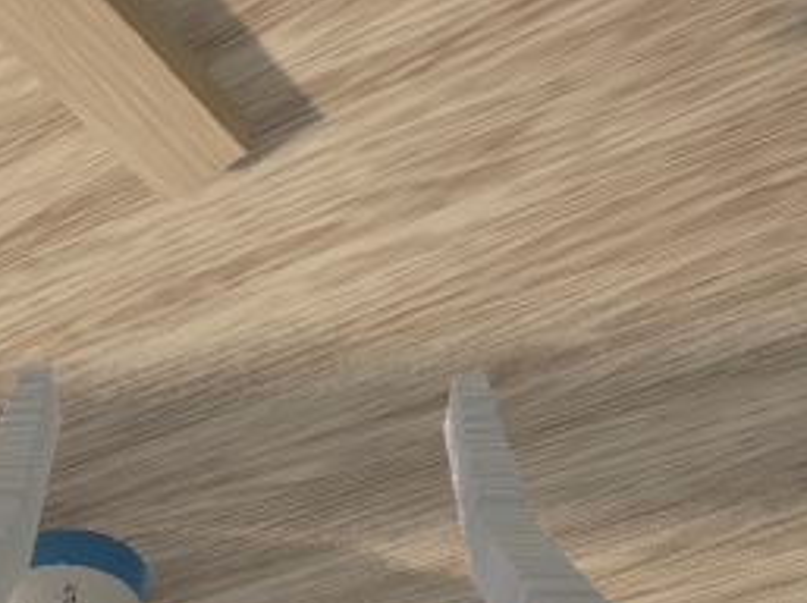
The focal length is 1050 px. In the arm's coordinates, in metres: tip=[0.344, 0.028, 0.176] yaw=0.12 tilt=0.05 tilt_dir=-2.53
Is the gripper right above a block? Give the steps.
Block: at (114, 64)
Spot straight below the gripper: (283, 34)
Offset right in the image ≈ -0.039 m
Offset up in the image ≈ -0.002 m
Image right, in the arm's axes = (cos(yaw), sin(yaw)) = (cos(0.12), sin(0.12)) = (0.993, 0.120)
Image up, in the arm's axes = (-sin(yaw), cos(yaw)) = (-0.120, 0.993)
Move = offset right × image right + offset up × image up = -0.039 × (0.993, 0.120) + (-0.002) × (-0.120, 0.993) = (-0.038, -0.007) m
New position = tip + move = (0.344, 0.028) + (-0.038, -0.007) = (0.306, 0.021) m
Length of the move = √((-0.038)² + (-0.007)²) = 0.039 m
Lined up (within 0.02 m)? 0.039 ≥ 0.02, so no
